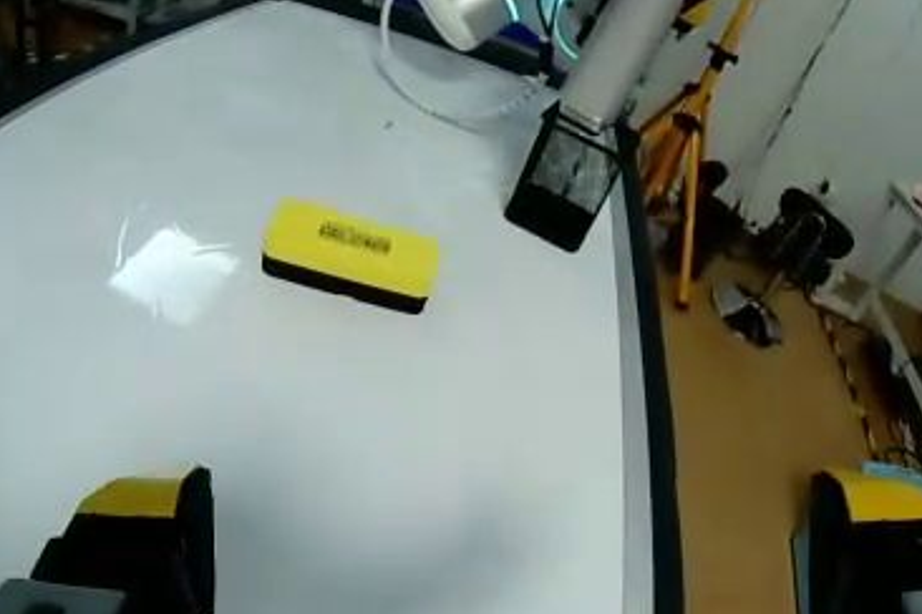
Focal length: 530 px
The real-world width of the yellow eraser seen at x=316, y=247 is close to 1.9 inches.
